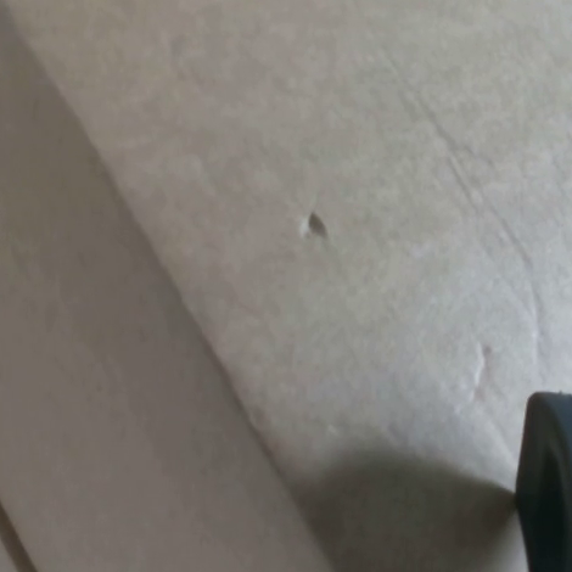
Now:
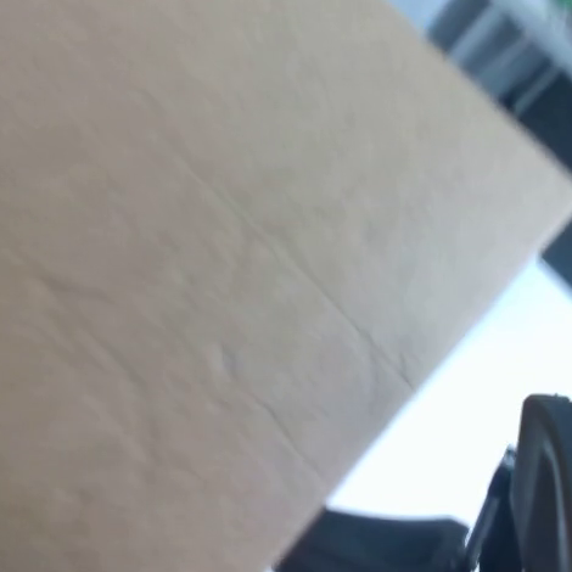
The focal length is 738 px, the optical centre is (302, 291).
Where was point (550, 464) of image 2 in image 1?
on the gripper
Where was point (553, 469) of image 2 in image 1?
on the gripper
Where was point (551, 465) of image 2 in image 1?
on the gripper
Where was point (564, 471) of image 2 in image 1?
on the gripper
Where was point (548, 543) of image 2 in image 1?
on the gripper
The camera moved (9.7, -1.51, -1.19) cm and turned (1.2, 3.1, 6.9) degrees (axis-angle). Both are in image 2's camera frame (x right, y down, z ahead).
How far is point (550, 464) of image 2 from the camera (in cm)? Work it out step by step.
Match in image 1: it moves with the camera, so can't triangulate
Depth: about 9.8 cm
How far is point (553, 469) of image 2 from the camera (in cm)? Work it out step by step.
Match in image 1: it moves with the camera, so can't triangulate
Depth: about 9.6 cm
